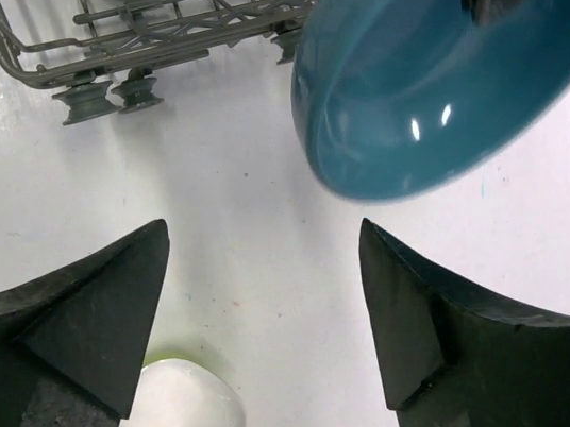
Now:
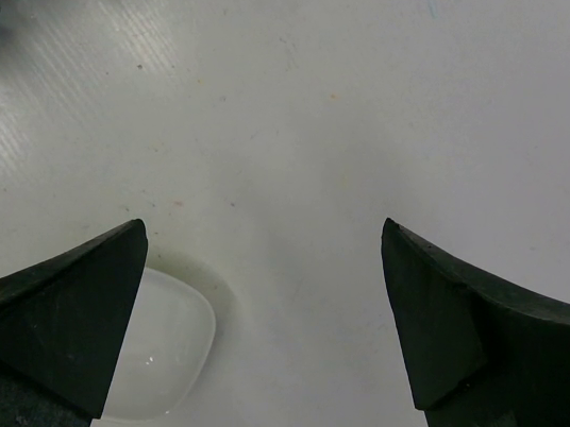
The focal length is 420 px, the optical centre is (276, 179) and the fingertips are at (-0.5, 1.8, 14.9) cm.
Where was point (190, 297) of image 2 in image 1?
[220, 390]
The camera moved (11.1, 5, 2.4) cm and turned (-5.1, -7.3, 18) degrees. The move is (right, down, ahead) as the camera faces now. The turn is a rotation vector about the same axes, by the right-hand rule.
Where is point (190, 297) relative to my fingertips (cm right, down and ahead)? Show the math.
Same point in image 1: (220, 390)
Lens distortion: small
With the camera's turn undone = (220, 390) rotated by (5.1, 7.3, -18) degrees = (334, 344)
Shift in x = 334 - 190 = 144 px
Pixels from centre = 334 - 276 = 58 px
Depth = (focal length · move right - pixels from centre · move ahead) / shift = (420 · 11.1 - 58 · 2.4) / 144 = (4662 - 139.2) / 144 = 4522.8 / 144 = 31.4 cm
Right of the camera = (x - centre x) · depth / focal length = (190 - 276) · 31.4 / 420 = -6.4 cm
Down from the camera = (y - centre y) · depth / focal length = (297 - 179) · 31.4 / 420 = 8.8 cm
Offset = (right, down, depth) - fingertips = (-6.4, 8.8, 31.4) - (-0.5, 1.8, 14.9) = (-5.9, 7.0, 16.5) cm
Would the fingertips close on that exact spot? no
